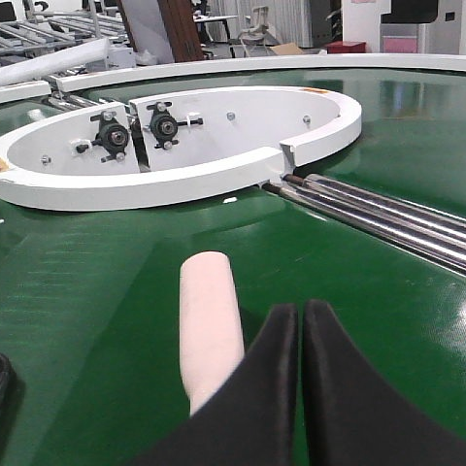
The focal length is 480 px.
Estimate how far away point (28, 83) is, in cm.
140.5
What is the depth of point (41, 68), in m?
1.75
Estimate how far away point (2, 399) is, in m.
0.32
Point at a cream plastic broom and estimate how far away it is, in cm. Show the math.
Pixel: (211, 311)
Opposite edges: (179, 333), (242, 333)
Size in the image = 242 - 179 = 63 px
Physical size ~ 4.0 cm
Distance = focal length * physical size / size in the image = 480 * 4.0 / 63 = 30.5 cm
